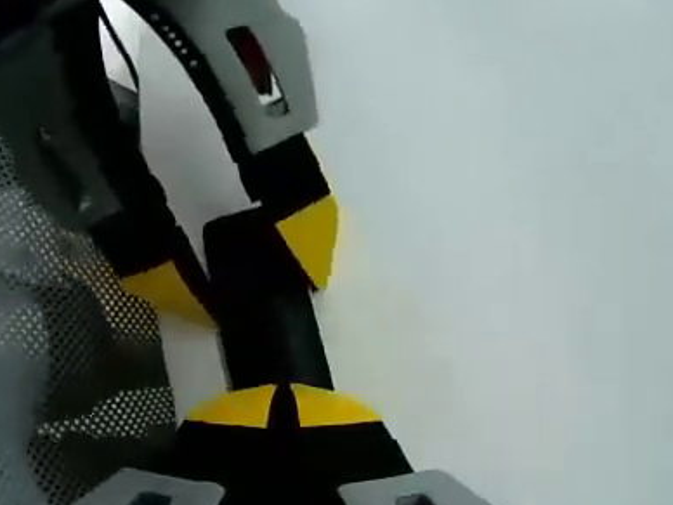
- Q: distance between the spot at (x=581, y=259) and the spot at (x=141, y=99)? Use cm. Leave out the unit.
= 27.2
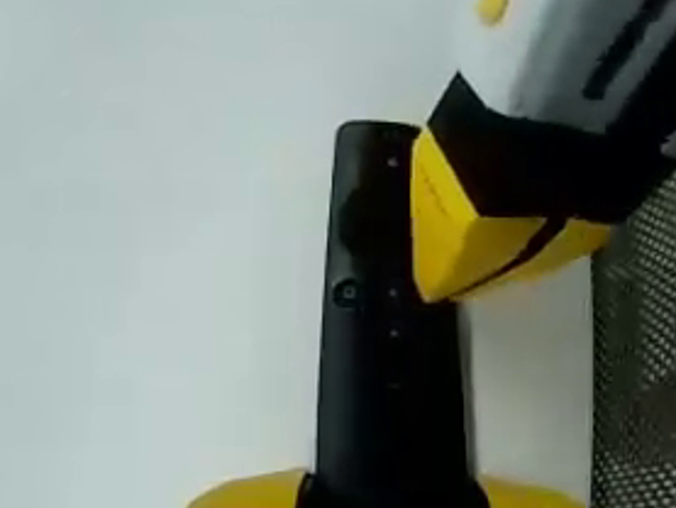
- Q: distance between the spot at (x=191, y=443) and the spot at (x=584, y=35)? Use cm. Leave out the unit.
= 14.2
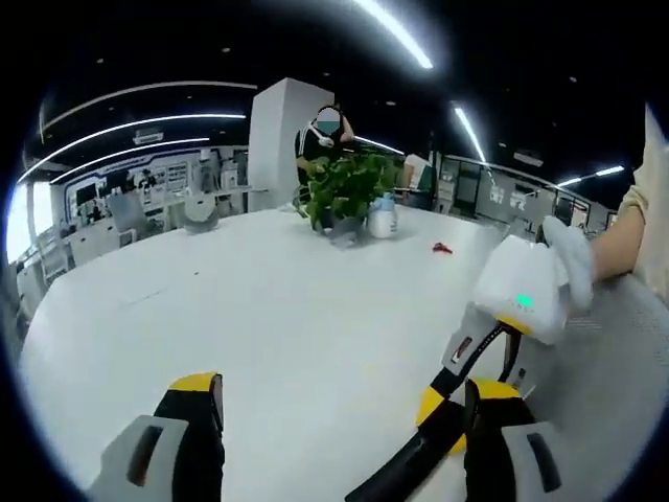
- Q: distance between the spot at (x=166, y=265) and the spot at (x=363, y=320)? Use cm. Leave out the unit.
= 54.1
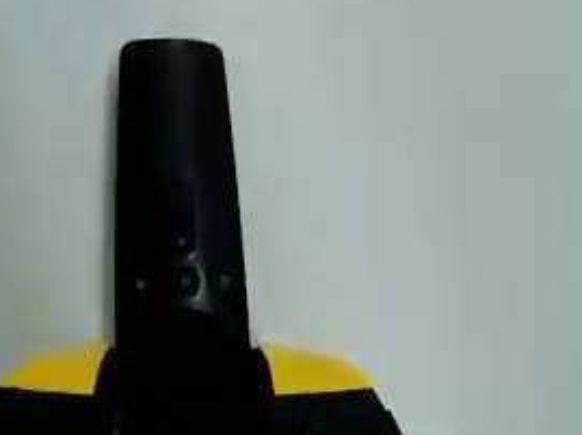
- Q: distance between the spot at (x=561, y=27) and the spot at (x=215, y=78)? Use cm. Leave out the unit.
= 21.8
